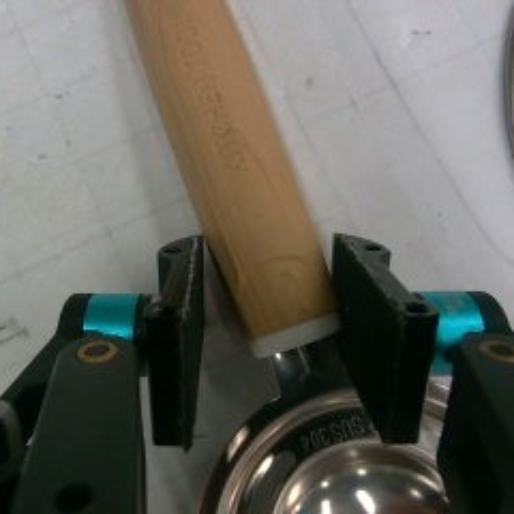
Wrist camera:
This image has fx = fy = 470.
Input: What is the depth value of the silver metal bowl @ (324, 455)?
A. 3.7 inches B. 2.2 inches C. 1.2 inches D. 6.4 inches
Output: A
